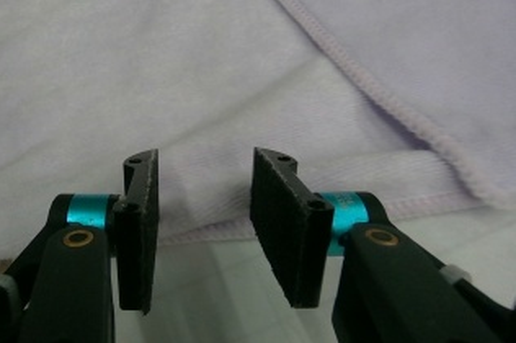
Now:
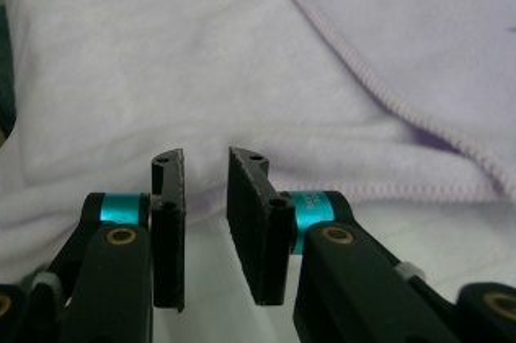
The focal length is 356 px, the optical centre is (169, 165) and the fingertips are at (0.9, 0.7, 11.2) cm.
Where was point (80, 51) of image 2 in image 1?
[25, 42]
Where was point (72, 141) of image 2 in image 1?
[15, 137]
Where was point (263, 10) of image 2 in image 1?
out of view
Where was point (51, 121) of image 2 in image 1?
out of view
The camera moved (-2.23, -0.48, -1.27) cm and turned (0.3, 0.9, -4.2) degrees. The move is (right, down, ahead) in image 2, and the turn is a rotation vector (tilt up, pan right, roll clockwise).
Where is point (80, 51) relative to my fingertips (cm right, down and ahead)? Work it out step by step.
Match in image 1: (25, 42)
Lens distortion: small
With the camera's turn undone = (25, 42) rotated by (-0.3, -0.9, 4.2) degrees = (28, 33)
Disparity in x = 28 - 80 = -52 px
Pixels from centre = 28 - 169 = -141 px
Depth = (focal length * move right - pixels from centre * move ahead) / disparity = (356 * (-2.23) - (-141) * (-1.27)) / (-52) = (-793.88 - 179.07) / (-52) = -972.95 / (-52) = 18.7 cm
Right of the camera = (x - centre x) * depth / focal length = (80 - 169) * 18.7 / 356 = -4.7 cm
Down from the camera = (y - centre y) * depth / focal length = (51 - 165) * 18.7 / 356 = -6.0 cm
From the fingertips = (right, down, depth) - fingertips = (-4.7, -6.0, 18.7) - (0.9, 0.7, 11.2) = (-5.6, -6.7, 7.5) cm
Between the fingers? no
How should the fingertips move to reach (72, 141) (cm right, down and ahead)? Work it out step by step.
Match in image 1: (15, 137)
Lens distortion: small
With the camera's turn undone = (15, 137) rotated by (-0.3, -0.9, 4.2) degrees = (11, 127)
Disparity in x = 11 - 72 = -61 px
Pixels from centre = 11 - 169 = -158 px
Depth = (focal length * move right - pixels from centre * move ahead) / disparity = (356 * (-2.23) - (-158) * (-1.27)) / (-61) = (-793.88 - 200.66) / (-61) = -994.54 / (-61) = 16.3 cm
Right of the camera = (x - centre x) * depth / focal length = (72 - 169) * 16.3 / 356 = -4.4 cm
Down from the camera = (y - centre y) * depth / focal length = (141 - 165) * 16.3 / 356 = -1.1 cm
From the fingertips = (right, down, depth) - fingertips = (-4.4, -1.1, 16.3) - (0.9, 0.7, 11.2) = (-5.3, -1.8, 5.1) cm
Between the fingers? no
